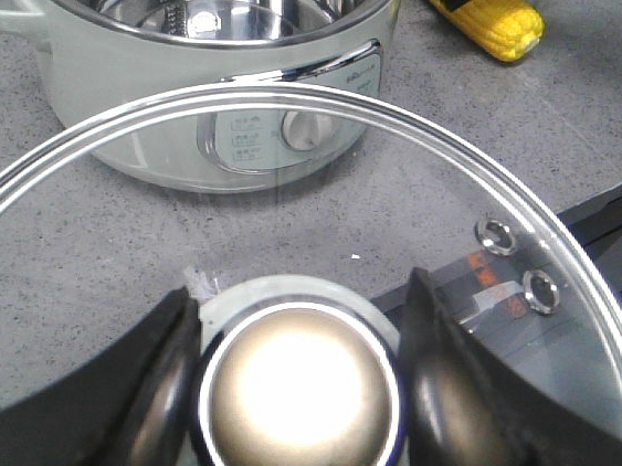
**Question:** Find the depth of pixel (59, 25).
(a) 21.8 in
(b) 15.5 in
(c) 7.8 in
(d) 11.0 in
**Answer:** d

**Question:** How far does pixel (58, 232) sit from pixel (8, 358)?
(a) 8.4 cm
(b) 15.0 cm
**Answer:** a

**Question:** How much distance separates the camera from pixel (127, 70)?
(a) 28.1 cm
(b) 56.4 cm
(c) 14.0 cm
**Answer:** a

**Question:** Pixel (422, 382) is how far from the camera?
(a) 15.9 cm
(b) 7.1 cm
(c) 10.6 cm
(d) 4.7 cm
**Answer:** c

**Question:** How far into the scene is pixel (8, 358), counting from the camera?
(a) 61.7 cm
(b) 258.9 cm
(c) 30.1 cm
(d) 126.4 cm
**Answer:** c

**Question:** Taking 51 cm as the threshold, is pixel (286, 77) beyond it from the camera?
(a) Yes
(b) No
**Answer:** b

